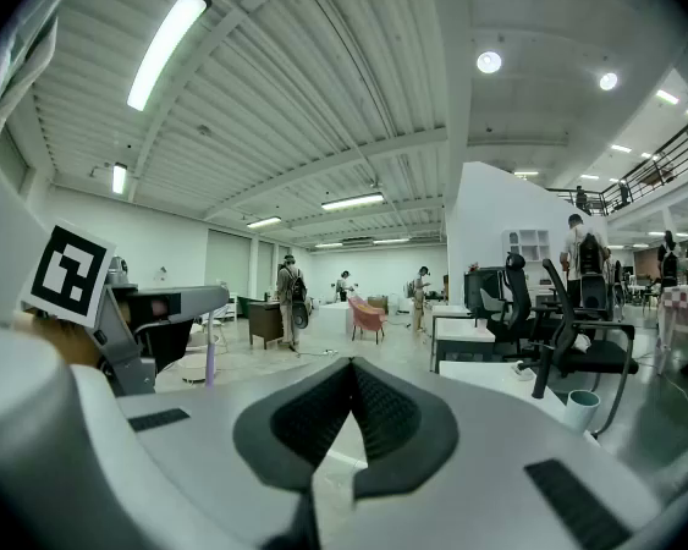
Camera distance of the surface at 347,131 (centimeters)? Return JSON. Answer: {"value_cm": 178.2}
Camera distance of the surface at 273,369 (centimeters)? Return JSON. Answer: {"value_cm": 224.8}
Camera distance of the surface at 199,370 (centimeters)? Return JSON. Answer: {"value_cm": 179.0}
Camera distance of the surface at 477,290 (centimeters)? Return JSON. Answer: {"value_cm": 231.1}
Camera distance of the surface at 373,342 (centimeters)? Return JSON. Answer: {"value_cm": 346.8}
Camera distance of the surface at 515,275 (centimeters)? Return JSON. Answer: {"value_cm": 146.5}
